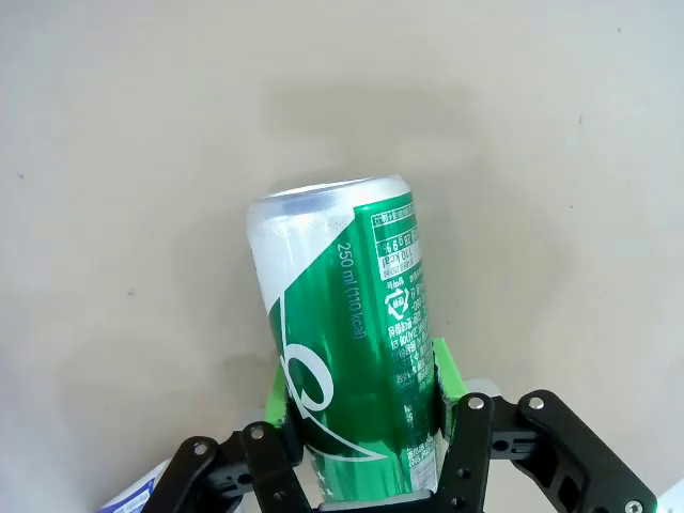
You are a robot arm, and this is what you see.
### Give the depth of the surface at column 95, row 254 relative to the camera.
roughly 14.1cm

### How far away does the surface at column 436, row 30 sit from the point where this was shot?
roughly 12.7cm

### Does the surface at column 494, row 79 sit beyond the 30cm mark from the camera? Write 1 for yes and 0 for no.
0

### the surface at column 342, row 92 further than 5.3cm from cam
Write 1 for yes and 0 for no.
1

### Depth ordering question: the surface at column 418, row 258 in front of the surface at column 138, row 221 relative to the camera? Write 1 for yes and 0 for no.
1

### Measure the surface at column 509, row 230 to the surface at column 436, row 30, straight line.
roughly 8.4cm

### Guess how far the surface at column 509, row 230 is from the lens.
roughly 14.7cm

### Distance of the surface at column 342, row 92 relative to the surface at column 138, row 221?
roughly 9.4cm

